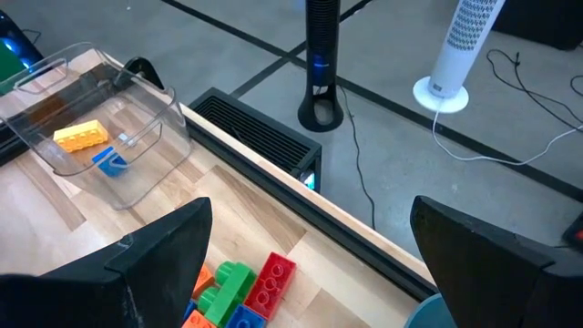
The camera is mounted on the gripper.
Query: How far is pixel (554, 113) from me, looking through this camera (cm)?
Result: 154.9 centimeters
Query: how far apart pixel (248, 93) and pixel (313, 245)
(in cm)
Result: 153.8 centimeters
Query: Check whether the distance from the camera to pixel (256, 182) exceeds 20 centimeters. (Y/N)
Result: Y
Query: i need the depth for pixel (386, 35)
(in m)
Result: 2.036 meters
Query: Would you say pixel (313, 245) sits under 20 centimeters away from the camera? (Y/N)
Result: N
